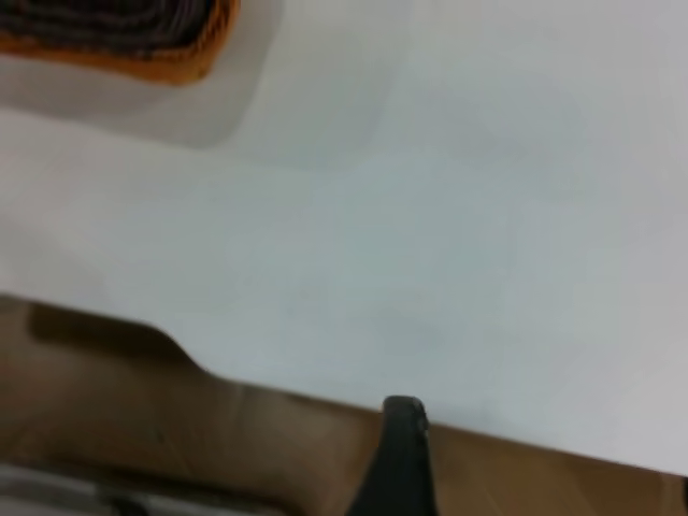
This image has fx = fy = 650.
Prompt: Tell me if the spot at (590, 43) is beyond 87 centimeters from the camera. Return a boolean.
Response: false

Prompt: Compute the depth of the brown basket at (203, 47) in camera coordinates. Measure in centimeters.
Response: ~40 centimeters

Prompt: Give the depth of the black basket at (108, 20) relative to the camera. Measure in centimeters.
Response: ~34 centimeters

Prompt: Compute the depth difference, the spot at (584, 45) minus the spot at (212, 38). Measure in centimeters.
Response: ~8 centimeters

